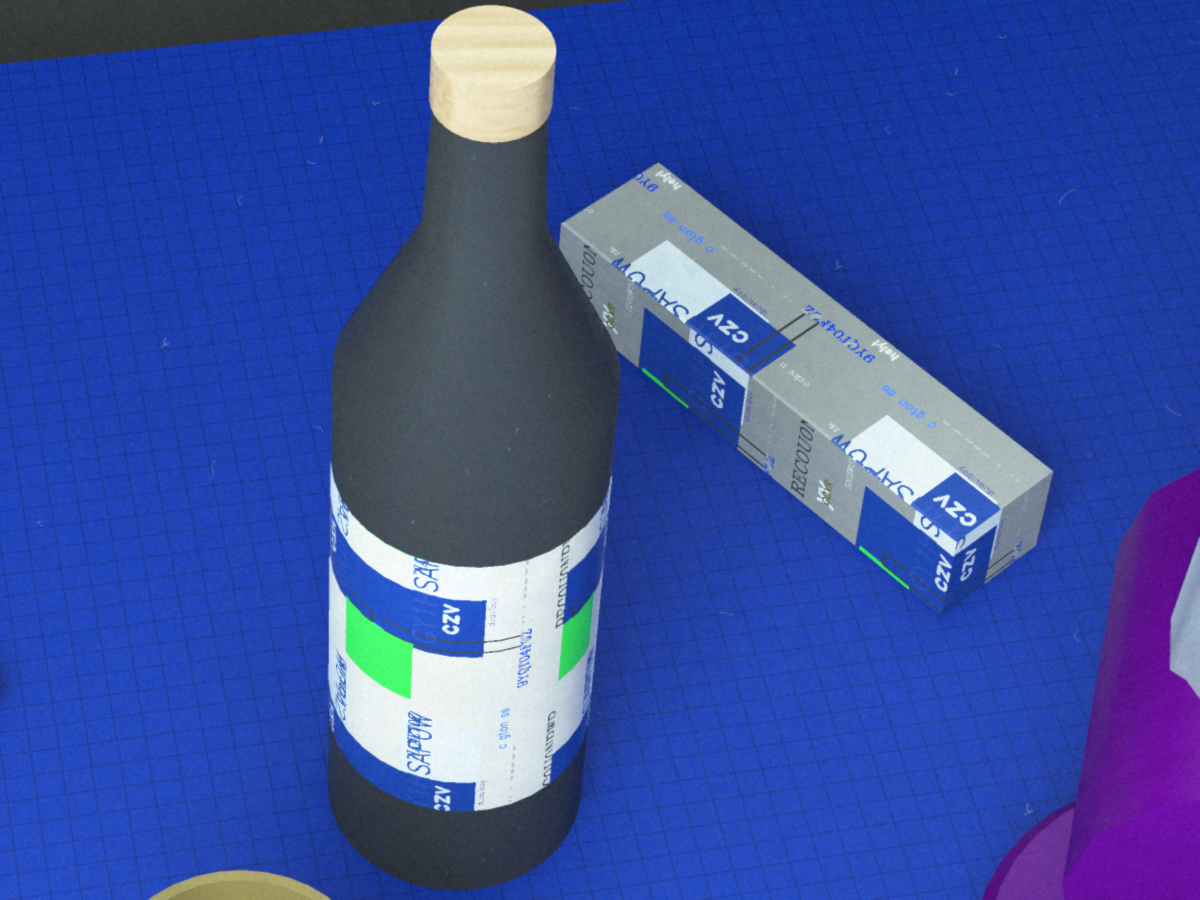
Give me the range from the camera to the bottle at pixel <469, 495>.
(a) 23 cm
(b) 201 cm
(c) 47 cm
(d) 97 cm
(d) 97 cm

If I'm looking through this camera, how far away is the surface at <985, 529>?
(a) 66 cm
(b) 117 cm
(b) 117 cm

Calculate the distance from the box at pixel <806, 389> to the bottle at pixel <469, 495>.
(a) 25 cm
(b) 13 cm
(a) 25 cm

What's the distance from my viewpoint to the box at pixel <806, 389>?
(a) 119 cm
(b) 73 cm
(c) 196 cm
(a) 119 cm

